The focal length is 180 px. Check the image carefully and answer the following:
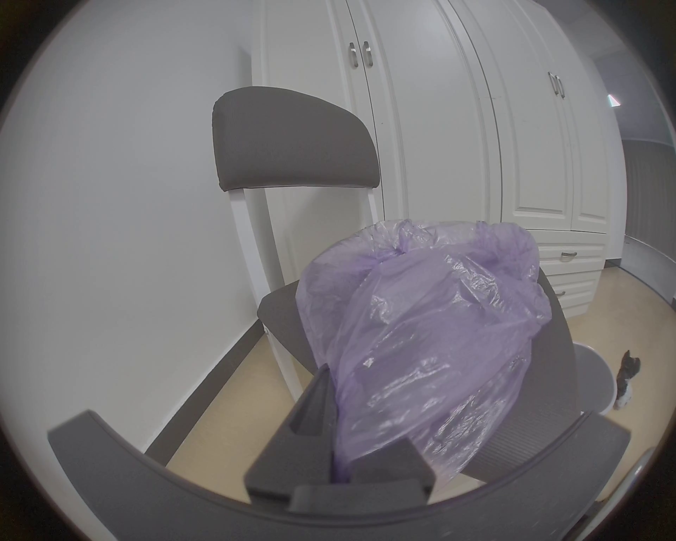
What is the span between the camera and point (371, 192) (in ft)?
1.511

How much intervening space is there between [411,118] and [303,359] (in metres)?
0.645

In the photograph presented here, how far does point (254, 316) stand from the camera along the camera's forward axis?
816 millimetres

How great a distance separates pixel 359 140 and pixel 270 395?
0.805 metres

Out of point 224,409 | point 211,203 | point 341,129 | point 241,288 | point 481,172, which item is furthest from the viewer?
point 241,288

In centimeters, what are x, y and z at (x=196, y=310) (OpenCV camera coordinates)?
(-48.5, 13.5, 52.5)

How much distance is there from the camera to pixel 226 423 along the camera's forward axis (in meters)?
0.423

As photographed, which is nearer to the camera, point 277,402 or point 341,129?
point 341,129

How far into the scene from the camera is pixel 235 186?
0.233 meters

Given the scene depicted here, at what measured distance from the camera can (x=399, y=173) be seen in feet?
1.609

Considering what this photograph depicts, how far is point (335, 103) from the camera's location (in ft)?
1.446

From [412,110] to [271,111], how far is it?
42.8 cm

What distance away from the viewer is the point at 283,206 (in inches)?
23.58

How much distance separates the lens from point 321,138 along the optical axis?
30.7 cm

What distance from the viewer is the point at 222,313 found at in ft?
2.098

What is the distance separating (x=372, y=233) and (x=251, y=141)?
229 mm

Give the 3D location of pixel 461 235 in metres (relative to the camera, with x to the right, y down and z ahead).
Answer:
(0.192, -0.055, 0.247)

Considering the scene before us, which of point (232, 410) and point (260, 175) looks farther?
point (232, 410)

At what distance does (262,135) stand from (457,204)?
1.812ft

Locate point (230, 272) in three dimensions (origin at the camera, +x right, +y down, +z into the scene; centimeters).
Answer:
(-45.0, 0.5, 70.0)

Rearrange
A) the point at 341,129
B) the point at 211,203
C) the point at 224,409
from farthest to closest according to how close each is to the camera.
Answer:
the point at 211,203, the point at 224,409, the point at 341,129

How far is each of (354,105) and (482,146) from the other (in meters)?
0.412

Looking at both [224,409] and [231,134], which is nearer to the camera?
[231,134]
